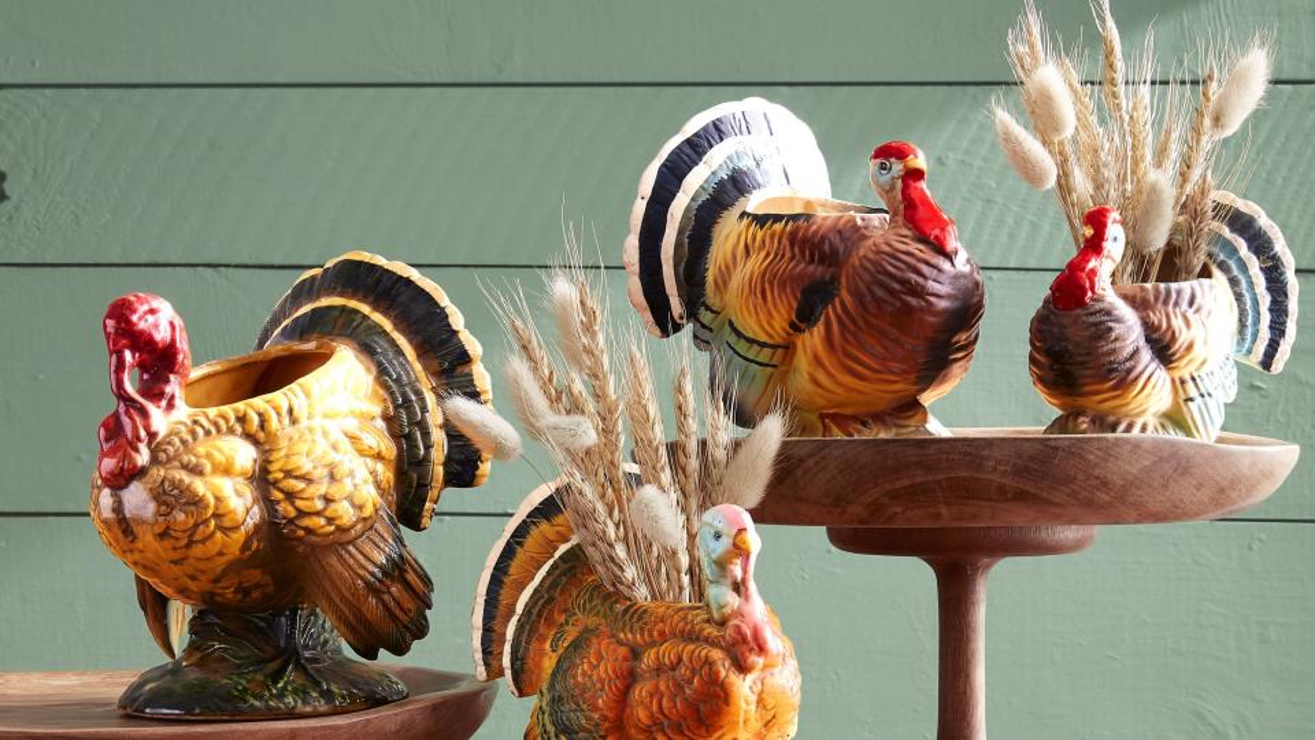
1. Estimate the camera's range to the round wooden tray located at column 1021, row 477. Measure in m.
Somewhere near 1.2 metres.
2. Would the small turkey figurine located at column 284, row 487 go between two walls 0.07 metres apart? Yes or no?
no
